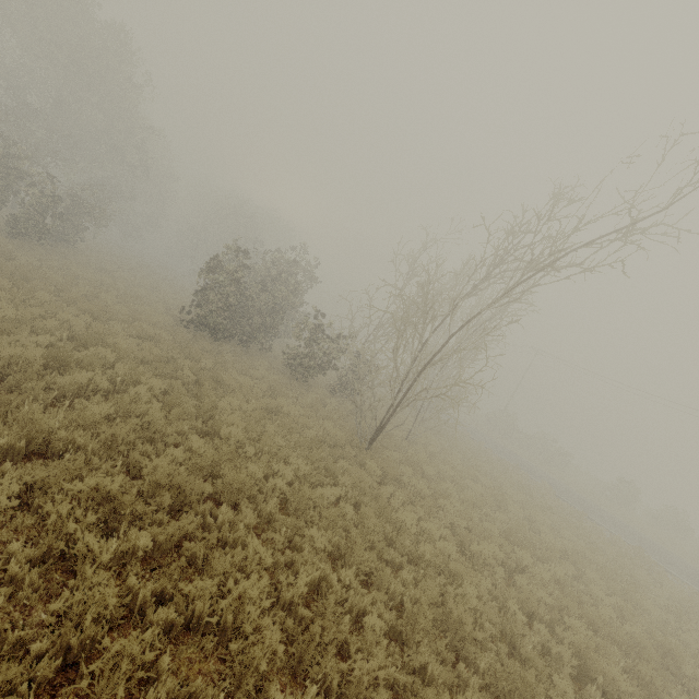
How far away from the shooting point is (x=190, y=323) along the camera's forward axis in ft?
58.9

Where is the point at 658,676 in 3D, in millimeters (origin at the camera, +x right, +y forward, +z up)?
(6100, 6910, -6467)

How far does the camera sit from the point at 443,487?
12.5 meters

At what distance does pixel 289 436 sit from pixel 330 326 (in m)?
8.58

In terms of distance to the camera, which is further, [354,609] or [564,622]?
[564,622]

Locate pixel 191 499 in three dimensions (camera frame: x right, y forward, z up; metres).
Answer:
(-2.52, 5.58, -2.40)

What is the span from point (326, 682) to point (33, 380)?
7202 mm

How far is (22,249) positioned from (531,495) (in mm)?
28408

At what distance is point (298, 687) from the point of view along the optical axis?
13.3 ft

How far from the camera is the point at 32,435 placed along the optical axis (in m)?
5.42

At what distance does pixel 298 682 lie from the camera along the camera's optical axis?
376 centimetres

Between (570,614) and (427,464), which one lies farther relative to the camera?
(427,464)

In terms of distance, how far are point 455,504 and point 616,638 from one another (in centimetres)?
455

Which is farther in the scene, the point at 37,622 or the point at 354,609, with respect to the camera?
the point at 354,609

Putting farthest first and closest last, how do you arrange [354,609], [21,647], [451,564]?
1. [451,564]
2. [354,609]
3. [21,647]

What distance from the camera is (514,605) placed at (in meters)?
7.05

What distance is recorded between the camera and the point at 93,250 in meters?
27.7

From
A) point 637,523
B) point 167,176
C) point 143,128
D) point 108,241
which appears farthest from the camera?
point 167,176

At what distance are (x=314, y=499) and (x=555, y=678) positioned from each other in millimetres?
4959

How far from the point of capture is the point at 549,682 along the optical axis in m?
5.66
